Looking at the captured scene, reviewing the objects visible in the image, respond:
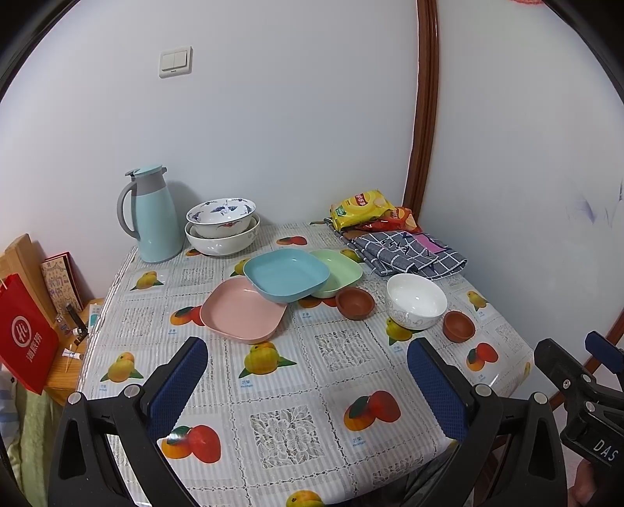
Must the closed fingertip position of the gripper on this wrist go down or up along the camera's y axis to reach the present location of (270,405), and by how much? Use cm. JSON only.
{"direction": "down", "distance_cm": 14.3}

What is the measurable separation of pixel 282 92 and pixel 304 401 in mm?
716

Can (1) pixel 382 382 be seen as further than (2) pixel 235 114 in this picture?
No

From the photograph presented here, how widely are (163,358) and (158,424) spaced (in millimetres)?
324

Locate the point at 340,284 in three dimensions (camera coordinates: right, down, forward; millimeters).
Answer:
(68, 26, 498)

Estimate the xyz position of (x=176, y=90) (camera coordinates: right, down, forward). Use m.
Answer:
(-0.346, -0.477, 0.424)

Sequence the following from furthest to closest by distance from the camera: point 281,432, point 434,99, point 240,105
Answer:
point 434,99 → point 240,105 → point 281,432

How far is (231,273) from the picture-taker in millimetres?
502

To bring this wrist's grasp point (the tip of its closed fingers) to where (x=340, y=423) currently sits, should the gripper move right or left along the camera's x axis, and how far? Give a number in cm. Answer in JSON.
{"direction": "right", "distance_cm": 4.2}

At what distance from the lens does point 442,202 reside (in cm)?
71.9

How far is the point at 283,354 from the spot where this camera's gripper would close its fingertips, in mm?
245

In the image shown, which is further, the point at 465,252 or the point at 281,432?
the point at 465,252

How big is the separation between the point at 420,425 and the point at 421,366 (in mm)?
253

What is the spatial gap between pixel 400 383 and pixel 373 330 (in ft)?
0.375

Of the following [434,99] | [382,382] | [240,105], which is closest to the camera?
[382,382]

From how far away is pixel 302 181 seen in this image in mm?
699

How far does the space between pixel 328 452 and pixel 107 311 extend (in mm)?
492

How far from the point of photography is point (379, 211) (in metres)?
0.648

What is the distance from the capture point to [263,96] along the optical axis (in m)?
0.520

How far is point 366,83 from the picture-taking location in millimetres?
567

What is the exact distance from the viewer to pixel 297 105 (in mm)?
562

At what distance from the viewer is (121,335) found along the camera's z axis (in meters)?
0.333

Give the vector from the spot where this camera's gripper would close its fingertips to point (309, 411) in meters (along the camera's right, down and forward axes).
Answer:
(0.003, 0.148, 0.147)

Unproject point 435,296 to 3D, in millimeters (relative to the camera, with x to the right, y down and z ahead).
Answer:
(246, 49, 417)

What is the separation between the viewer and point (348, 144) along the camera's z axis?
0.676 m

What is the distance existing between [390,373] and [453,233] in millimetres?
595

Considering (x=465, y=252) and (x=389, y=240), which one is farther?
(x=465, y=252)
